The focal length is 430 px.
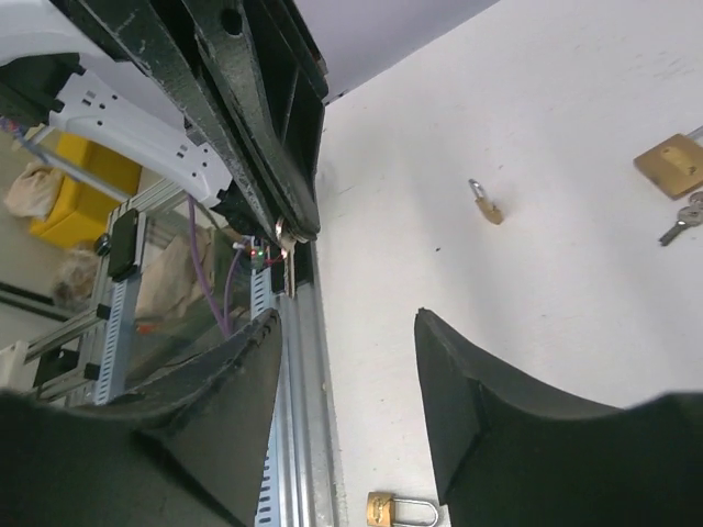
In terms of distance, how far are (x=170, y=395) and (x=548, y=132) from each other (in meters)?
0.534

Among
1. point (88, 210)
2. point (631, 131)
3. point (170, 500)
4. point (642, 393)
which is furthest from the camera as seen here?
point (88, 210)

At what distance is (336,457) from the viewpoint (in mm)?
477

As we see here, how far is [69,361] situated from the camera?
0.864m

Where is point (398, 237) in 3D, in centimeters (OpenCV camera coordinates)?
(5.8, -3.7, 55.3)

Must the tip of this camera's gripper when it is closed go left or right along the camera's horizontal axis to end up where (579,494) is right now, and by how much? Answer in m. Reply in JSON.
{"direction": "right", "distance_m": 0.027}

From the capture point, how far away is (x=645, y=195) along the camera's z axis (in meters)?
0.418

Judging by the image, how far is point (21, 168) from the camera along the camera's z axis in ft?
8.209

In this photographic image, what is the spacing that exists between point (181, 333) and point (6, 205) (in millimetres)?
2107

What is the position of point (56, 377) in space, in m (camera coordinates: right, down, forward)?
(-0.605, 0.225, 0.862)

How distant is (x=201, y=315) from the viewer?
1012mm

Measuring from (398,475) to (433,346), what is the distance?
37.3 cm

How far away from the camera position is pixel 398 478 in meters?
0.430

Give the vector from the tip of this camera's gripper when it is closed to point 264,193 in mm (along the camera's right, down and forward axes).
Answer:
(-33, -46, 15)

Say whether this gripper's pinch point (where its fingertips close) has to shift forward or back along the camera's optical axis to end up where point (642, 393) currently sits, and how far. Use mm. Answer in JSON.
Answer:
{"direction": "forward", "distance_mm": 206}

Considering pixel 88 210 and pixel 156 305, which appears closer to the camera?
pixel 156 305

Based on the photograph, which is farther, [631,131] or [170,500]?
[631,131]

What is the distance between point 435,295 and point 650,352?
0.210 m

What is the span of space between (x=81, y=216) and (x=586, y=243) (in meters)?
2.642

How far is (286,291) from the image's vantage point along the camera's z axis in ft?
2.003

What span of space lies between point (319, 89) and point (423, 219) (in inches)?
13.97

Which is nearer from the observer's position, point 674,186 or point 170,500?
point 170,500

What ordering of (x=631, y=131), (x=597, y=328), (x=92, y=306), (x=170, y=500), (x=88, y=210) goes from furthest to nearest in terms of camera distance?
(x=88, y=210) → (x=92, y=306) → (x=631, y=131) → (x=597, y=328) → (x=170, y=500)

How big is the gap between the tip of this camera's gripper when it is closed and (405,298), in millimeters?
368

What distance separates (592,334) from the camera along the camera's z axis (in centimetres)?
39.2

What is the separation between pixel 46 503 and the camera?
1.50 inches

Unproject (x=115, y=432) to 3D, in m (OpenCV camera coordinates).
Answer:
(-0.025, 0.018, 0.045)
